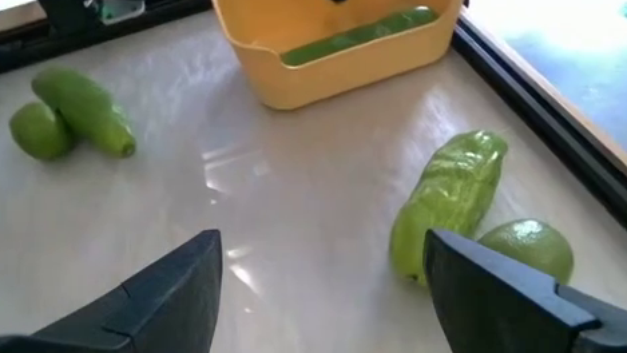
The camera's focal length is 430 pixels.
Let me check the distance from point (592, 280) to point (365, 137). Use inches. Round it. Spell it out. seven inches
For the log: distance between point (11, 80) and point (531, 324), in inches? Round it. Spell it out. twenty-three inches
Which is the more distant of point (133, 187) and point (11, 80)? point (11, 80)
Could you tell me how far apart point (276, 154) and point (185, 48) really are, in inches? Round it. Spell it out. eight inches
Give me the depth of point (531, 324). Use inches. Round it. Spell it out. three inches
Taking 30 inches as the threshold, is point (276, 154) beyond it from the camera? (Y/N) N
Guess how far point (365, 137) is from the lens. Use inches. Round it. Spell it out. fourteen inches
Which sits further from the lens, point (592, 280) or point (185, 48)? point (185, 48)
